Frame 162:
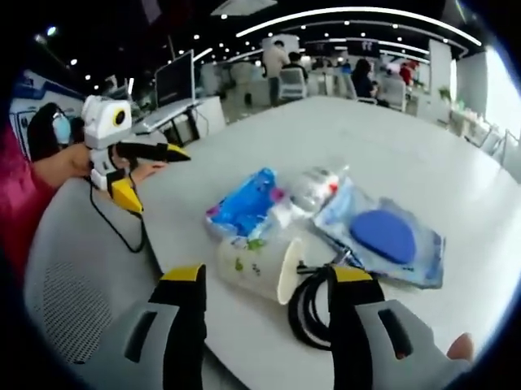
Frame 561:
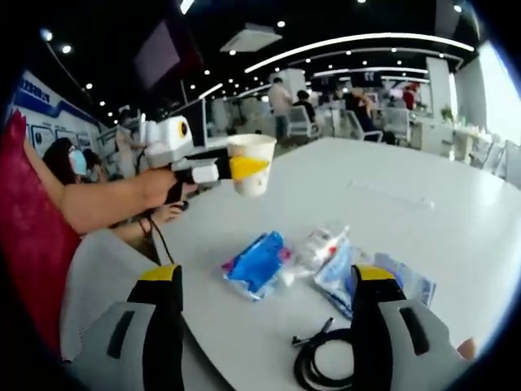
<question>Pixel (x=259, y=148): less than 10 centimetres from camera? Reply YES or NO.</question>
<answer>NO.</answer>
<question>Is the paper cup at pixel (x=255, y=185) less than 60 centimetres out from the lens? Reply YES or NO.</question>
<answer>YES.</answer>
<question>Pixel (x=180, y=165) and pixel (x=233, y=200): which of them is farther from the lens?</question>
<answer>Pixel (x=233, y=200).</answer>
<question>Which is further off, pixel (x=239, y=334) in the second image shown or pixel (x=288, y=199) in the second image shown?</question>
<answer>Pixel (x=288, y=199) in the second image shown.</answer>
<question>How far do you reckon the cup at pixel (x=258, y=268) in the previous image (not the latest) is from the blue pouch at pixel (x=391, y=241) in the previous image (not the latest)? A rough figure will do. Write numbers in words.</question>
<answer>Eighteen centimetres.</answer>
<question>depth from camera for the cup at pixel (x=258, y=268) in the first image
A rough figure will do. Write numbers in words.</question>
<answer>Fifteen centimetres.</answer>
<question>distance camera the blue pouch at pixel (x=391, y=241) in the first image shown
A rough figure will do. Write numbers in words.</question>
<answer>Eighteen centimetres.</answer>
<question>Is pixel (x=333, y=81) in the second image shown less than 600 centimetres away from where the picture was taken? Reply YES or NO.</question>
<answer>YES.</answer>
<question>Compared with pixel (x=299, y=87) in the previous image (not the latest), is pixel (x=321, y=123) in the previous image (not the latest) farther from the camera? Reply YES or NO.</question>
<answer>NO.</answer>
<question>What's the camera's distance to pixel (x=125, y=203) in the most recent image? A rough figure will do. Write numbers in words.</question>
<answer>Twenty-one centimetres.</answer>
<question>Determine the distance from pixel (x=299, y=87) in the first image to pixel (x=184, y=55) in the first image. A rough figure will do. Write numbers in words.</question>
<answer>Two hundred thirty-two centimetres.</answer>
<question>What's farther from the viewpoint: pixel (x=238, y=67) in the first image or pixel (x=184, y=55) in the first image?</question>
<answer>Pixel (x=238, y=67) in the first image.</answer>
